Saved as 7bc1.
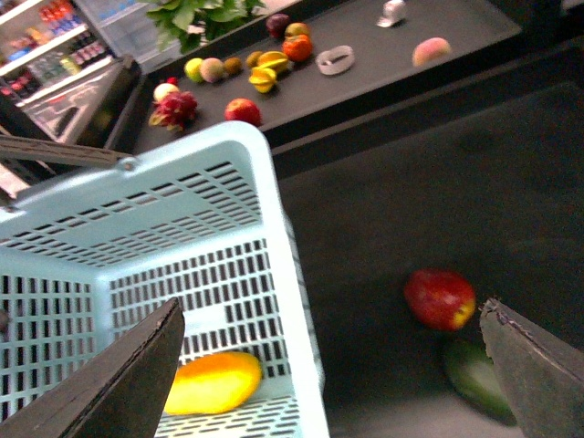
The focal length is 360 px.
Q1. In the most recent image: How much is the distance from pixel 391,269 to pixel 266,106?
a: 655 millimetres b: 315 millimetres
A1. a

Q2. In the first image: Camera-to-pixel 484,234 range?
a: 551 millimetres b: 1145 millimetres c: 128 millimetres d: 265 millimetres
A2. a

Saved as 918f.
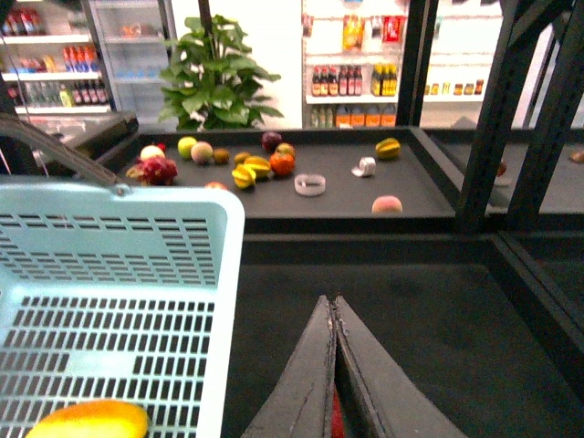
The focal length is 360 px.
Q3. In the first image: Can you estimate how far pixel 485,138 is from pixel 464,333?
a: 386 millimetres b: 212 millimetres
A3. a

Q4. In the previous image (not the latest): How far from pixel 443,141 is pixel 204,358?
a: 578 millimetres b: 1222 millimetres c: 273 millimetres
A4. a

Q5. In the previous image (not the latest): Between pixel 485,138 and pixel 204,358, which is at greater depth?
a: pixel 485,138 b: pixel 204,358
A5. a

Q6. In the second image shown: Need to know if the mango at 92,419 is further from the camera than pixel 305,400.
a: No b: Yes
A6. b

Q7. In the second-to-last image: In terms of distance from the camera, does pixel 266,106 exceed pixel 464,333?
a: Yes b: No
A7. a

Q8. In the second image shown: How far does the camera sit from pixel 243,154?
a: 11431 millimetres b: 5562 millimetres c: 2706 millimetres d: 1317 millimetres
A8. d

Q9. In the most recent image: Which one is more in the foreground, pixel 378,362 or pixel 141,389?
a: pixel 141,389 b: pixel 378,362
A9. b

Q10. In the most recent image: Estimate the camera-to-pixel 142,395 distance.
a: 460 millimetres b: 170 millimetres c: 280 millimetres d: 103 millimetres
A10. a

